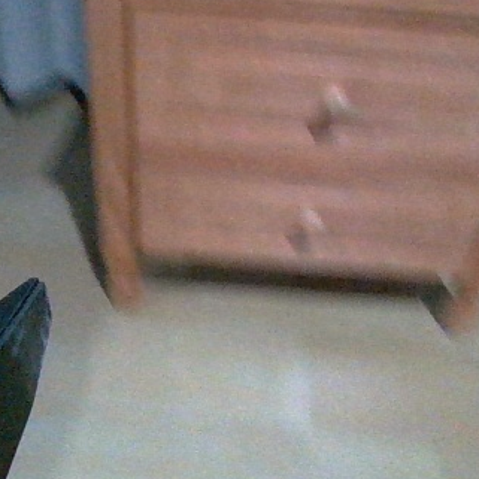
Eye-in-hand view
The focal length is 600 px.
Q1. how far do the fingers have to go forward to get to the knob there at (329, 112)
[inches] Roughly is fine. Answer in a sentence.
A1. For the fingertips to be even with the knob there at (329, 112), the arm must advance 16 inches.

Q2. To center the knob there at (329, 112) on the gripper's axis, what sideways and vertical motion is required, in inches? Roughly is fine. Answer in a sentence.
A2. In the end effector's frame, pointing the fingers straight at the knob there at (329, 112) calls for a shift of 3 inches right and 6 inches down.

